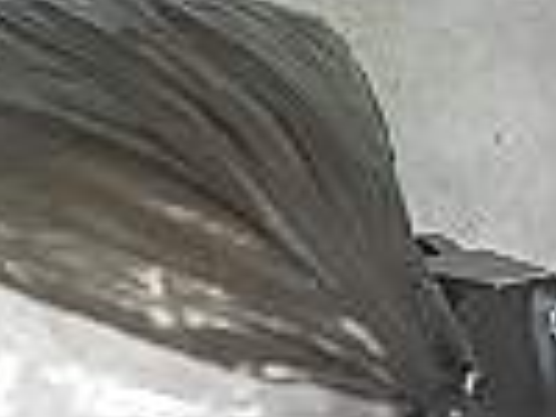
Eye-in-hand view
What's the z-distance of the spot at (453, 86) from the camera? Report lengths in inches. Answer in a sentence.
The spot at (453, 86) sits 39.8 inches from the camera.
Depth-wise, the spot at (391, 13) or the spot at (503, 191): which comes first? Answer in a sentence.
Of the spot at (503, 191) and the spot at (391, 13), the one nearer the lens is the spot at (391, 13).
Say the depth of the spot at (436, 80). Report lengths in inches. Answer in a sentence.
The spot at (436, 80) lies at roughly 38.8 inches from the camera.
